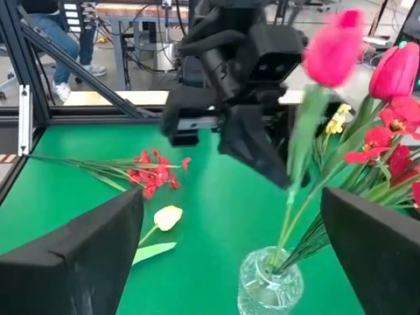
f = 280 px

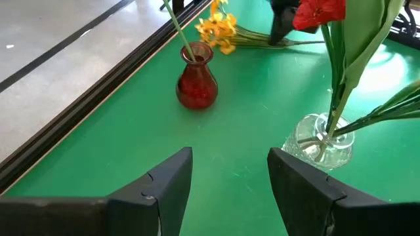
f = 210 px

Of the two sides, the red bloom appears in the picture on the right.
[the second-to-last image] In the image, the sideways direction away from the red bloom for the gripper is left.
